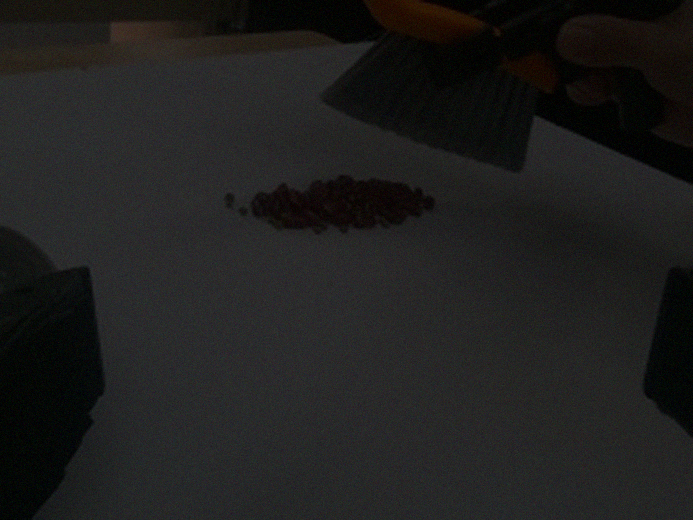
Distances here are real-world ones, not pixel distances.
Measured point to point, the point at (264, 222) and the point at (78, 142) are 13.0 cm apart.
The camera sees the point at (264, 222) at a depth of 31.6 cm.
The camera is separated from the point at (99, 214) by 28.2 cm.
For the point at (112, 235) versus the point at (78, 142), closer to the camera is the point at (112, 235).
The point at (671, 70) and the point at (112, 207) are 30.1 cm apart.
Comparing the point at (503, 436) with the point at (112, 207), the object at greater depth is the point at (112, 207).
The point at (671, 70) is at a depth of 30.2 cm.
